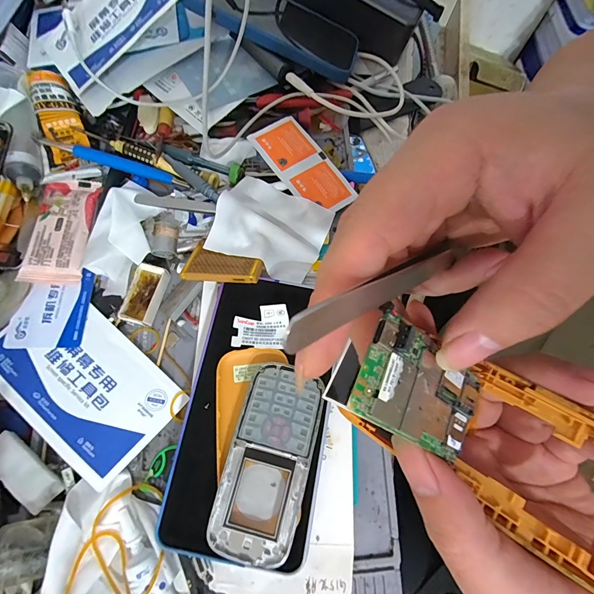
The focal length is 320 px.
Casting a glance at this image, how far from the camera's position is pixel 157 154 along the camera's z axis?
0.284 meters

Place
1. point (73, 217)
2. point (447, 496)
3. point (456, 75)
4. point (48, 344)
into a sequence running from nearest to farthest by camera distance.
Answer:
1. point (447, 496)
2. point (48, 344)
3. point (73, 217)
4. point (456, 75)

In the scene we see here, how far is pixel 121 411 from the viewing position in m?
0.234

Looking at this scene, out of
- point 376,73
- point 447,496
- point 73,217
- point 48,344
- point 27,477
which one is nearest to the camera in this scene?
point 447,496

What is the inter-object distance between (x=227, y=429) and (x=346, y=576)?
121 mm

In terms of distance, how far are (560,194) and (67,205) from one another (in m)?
0.330

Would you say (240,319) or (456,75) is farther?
(456,75)

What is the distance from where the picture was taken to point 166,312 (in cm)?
26.7

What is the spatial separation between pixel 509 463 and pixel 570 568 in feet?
0.141

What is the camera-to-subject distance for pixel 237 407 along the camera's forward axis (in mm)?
232

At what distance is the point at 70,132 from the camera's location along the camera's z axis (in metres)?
0.293

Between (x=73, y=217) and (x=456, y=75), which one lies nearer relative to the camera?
(x=73, y=217)

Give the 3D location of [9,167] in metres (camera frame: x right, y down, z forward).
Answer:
(-0.235, -0.106, 0.264)

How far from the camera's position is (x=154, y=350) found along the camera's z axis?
259 millimetres

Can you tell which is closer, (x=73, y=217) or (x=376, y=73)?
(x=73, y=217)

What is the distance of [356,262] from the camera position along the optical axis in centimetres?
9.2

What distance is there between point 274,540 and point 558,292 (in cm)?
20.6

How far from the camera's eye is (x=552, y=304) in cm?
9.1

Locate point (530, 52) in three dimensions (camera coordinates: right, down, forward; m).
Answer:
(0.585, -0.613, 0.818)

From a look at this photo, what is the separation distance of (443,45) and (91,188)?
0.634m

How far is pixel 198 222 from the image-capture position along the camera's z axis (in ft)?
0.939

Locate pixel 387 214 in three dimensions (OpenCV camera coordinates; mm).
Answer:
(26, -23, 92)

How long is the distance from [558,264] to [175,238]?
0.242m
